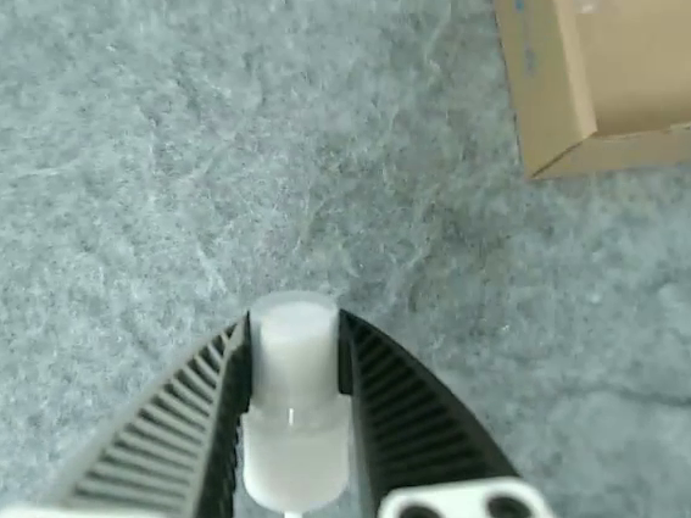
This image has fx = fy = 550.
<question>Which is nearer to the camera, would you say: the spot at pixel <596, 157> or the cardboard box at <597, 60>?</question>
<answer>The spot at pixel <596, 157>.</answer>
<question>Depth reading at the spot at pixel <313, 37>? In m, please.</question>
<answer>0.223 m.</answer>
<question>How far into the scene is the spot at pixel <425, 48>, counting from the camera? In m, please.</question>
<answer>0.219 m.</answer>
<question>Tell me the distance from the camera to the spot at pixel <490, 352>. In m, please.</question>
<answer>0.206 m.</answer>
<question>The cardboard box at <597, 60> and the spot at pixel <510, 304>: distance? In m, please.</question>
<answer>0.104 m.</answer>
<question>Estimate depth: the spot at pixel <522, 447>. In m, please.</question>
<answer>0.202 m.</answer>
